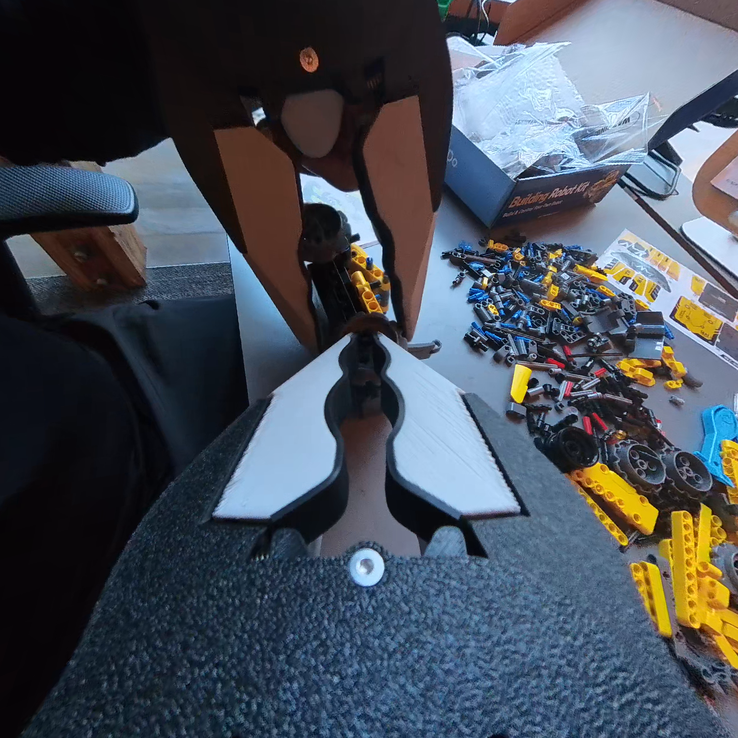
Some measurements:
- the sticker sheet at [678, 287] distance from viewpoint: 15.0 in
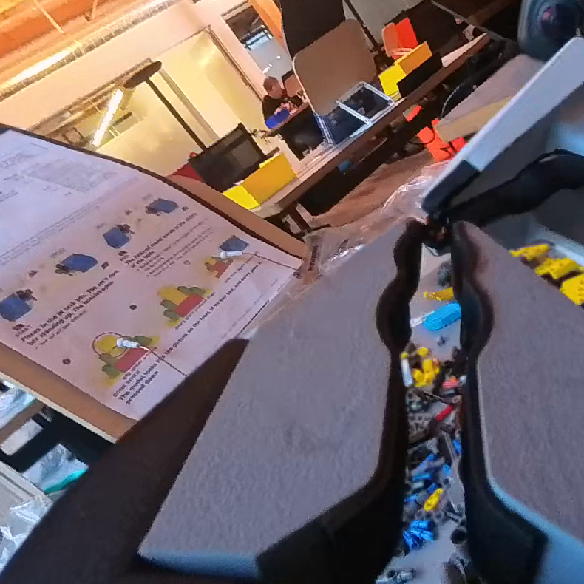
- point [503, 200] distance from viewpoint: 6.2 in
